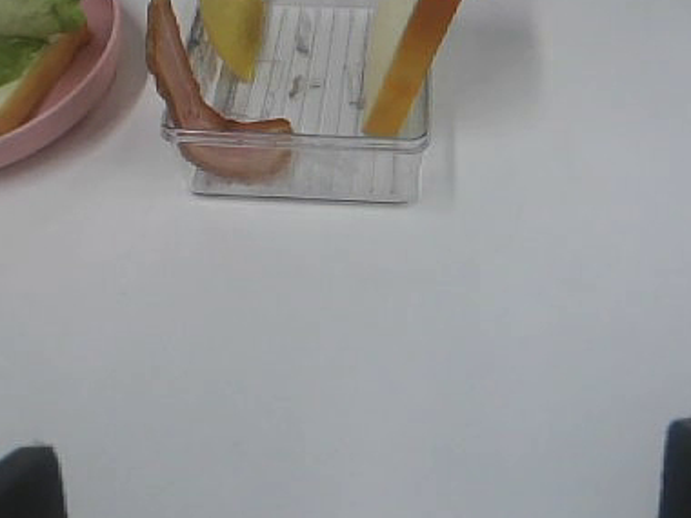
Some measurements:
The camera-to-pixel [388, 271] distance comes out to 0.446m.
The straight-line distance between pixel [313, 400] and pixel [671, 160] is 0.240m.
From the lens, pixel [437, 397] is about 0.400m away.
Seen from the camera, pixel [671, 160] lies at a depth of 0.492m.
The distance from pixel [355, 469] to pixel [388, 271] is 0.107m.
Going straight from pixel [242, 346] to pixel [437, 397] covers 0.092m.
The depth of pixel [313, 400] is 0.400m.
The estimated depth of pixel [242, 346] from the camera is 0.420m.
